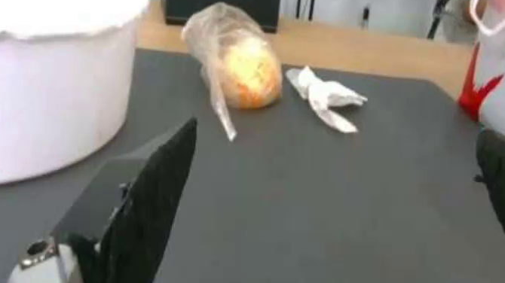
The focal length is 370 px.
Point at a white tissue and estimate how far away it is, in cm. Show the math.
Location: (325, 95)
Edge pixels: (316, 112), (332, 81)
Apparent size = sqrt((332 - 316)^2 + (112 - 81)^2) = 35 px
Physical size ≈ 4.4 cm
Distance = focal length * physical size / apparent size = 370 * 4.4 / 35 = 46.5 cm
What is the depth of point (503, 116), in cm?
46.4
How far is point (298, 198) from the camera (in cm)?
31.1
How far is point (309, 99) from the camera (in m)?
0.440
